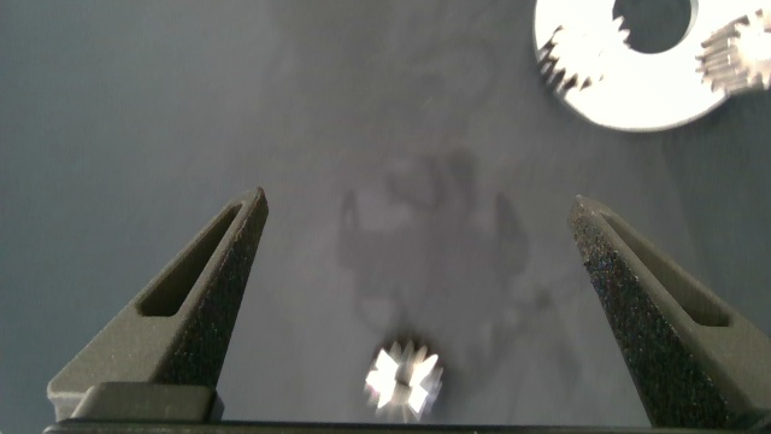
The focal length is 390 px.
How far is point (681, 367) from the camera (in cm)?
7.5
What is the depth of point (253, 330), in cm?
30.0
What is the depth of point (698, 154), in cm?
25.4
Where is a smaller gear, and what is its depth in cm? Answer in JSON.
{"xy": [405, 373], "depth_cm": 27.7}
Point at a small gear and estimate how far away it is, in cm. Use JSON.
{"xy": [574, 56], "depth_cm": 24.8}
